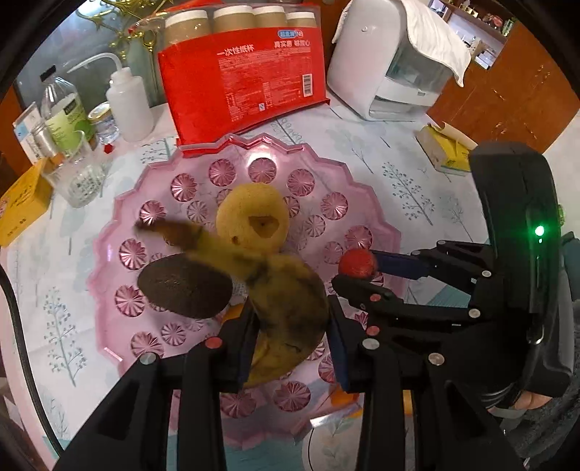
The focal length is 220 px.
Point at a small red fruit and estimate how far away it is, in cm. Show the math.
Location: (357, 263)
Endpoints: (339, 260), (377, 265)
Apparent span = √((377 − 339)² + (265 − 260)²) = 38 px
Physical span ≈ 2.9 cm
Distance = focal length × physical span / apparent span = 220 × 2.9 / 38 = 16.8 cm
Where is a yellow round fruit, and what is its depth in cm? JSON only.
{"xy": [253, 221], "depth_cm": 18.4}
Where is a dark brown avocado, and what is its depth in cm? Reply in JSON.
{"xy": [185, 286], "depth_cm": 15.4}
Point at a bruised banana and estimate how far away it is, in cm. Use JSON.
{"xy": [286, 290], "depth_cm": 8.8}
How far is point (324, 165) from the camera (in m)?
0.217
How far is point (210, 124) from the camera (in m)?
0.245
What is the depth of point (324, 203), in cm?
22.7
